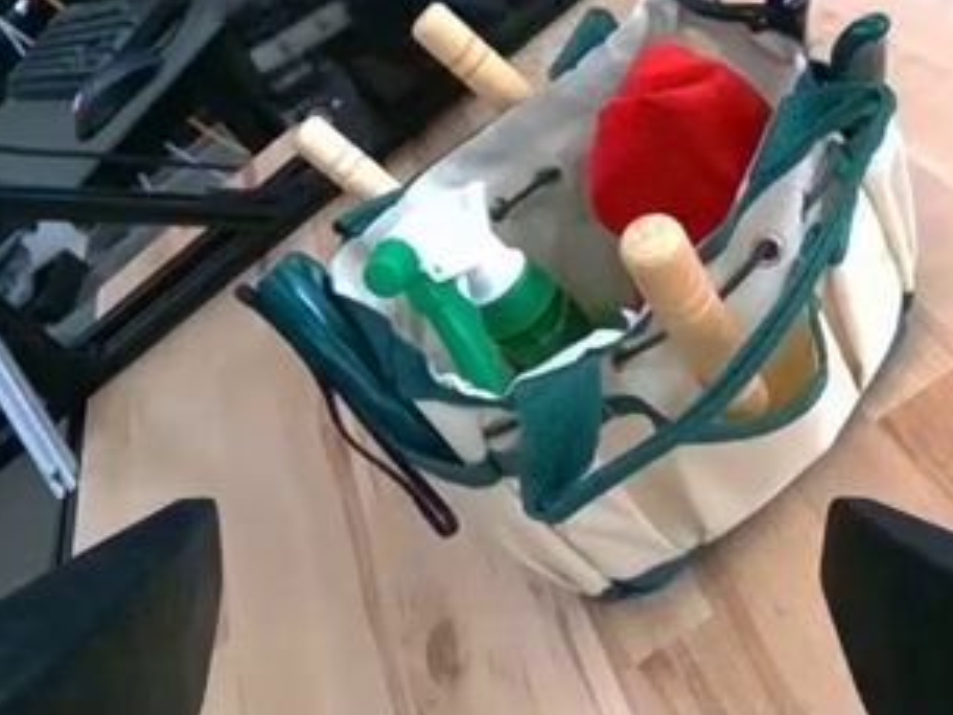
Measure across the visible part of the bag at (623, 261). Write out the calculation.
Actual size ~ 18.0 cm
Edges: (503, 116), (797, 471)
Size in pixels = sqrt((797 - 503)**2 + (471 - 116)**2) = 461 px
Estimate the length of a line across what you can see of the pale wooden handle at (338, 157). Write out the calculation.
Actual size ~ 4.3 cm
Edges: (300, 126), (380, 192)
Size in pixels = sqrt((380 - 300)**2 + (192 - 126)**2) = 104 px
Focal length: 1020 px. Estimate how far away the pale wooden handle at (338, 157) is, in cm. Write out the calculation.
Distance = focal length * actual size / size in pixels = 1020 * 4.3 / 104 = 42.2 cm
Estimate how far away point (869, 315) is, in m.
0.341
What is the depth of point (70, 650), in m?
0.071
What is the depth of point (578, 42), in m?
0.385
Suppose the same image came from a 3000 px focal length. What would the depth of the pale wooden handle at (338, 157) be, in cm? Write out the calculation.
Distance = focal length * actual size / size in pixels = 3000 * 4.3 / 104 = 124.0 cm
